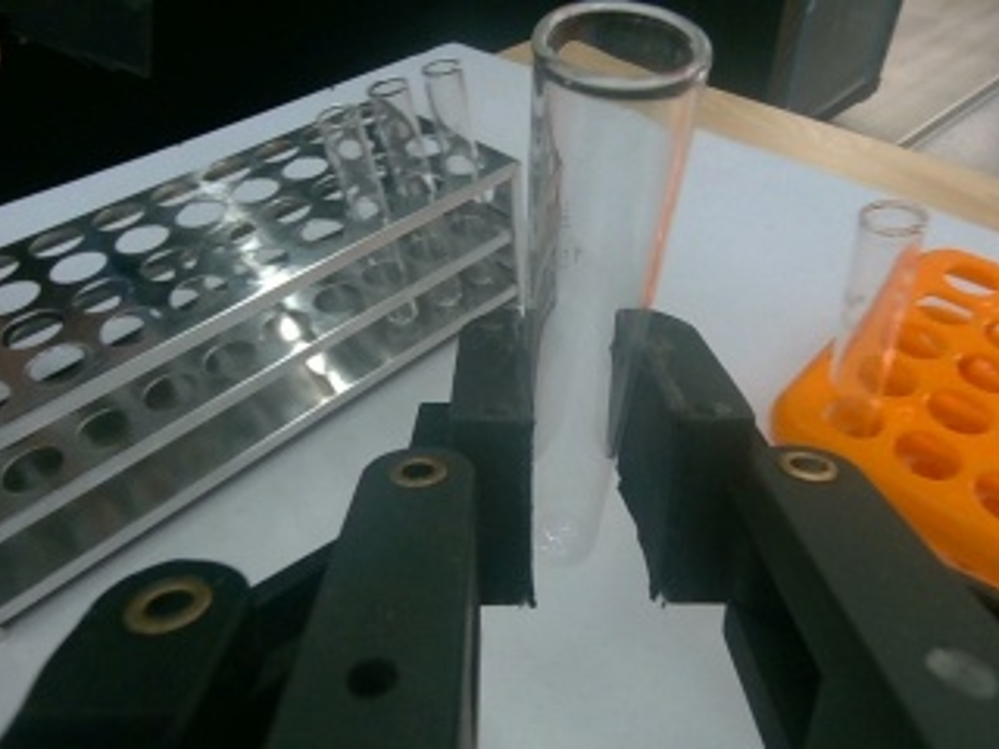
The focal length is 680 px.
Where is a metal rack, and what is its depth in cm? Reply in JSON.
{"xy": [95, 366], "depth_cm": 20.2}
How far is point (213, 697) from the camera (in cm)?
5.1
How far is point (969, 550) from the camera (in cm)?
18.0
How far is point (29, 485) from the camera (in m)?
0.212
